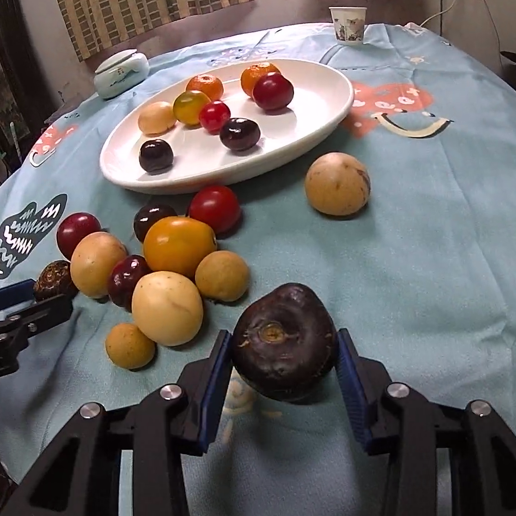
<question>How wide does the hand have to open to take the tan fruit at pixel (223, 274)?
1. 1.4 cm 2. 0.4 cm 3. 2.8 cm 4. 0.7 cm</question>
<answer>3</answer>
<question>i need the depth for the white oval plate
1. 12.0 cm 2. 2.7 cm 3. 5.7 cm 4. 25.3 cm</question>
<answer>4</answer>
<question>Find the depth of the tan fruit at pixel (223, 274).
1. 22.9 cm 2. 14.0 cm 3. 8.5 cm</question>
<answer>2</answer>
<question>How far do you reckon the tan fruit at pixel (223, 274) is from the paper cup at pixel (345, 33)?
1. 36.9 cm 2. 110.7 cm 3. 53.2 cm 4. 76.8 cm</question>
<answer>3</answer>
